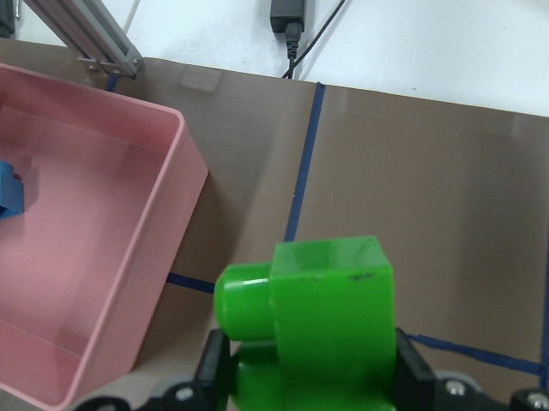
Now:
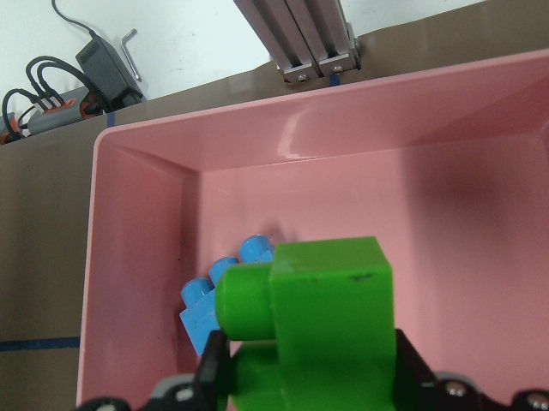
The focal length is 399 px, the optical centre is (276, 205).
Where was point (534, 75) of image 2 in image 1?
[160, 118]
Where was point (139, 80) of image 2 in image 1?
[18, 18]
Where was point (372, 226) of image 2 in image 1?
[86, 186]
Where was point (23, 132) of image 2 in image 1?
out of view
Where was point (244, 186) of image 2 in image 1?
[23, 127]
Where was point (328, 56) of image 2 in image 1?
[108, 60]
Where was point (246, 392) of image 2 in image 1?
moved
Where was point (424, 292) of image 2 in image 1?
[93, 240]
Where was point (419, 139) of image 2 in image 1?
[135, 140]
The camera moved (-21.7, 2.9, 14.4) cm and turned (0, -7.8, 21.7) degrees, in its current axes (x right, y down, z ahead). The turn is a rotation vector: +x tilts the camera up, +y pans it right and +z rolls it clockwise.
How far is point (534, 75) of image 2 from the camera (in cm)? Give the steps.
Same point in image 1: (160, 118)
Lens distortion: small
With the camera's turn undone = (160, 118) rotated by (0, 7.8, -21.7) degrees = (193, 158)
Shift in x = 193 − 534 = -341 px
Pixels from centre = 193 − 276 = -83 px
Depth = (focal length × move right − pixels from centre × move ahead) / shift = (399 × (-21.7) − (-83) × 14.4) / (-341) = (-8658.3 − (-1195.2)) / (-341) = -7463.1 / (-341) = 21.9 cm
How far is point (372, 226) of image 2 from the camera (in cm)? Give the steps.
Same point in image 1: (86, 186)
Lens distortion: small
With the camera's turn undone = (86, 186) rotated by (0, 7.8, -21.7) degrees = (154, 245)
Shift in x = 154 − 372 = -218 px
Pixels from centre = 154 − 276 = -122 px
Depth = (focal length × move right − pixels from centre × move ahead) / shift = (399 × (-21.7) − (-122) × 14.4) / (-218) = (-8658.3 − (-1756.8)) / (-218) = -6901.5 / (-218) = 31.7 cm
